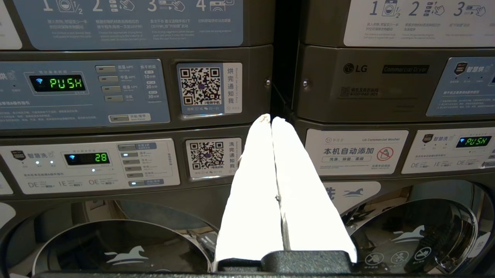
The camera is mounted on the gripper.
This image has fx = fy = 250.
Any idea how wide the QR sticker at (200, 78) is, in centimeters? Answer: About 6.3 centimeters
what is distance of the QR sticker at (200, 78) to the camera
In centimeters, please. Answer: About 39.9 centimeters
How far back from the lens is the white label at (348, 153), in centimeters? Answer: About 49.3 centimeters
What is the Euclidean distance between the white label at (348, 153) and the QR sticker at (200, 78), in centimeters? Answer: About 31.1 centimeters
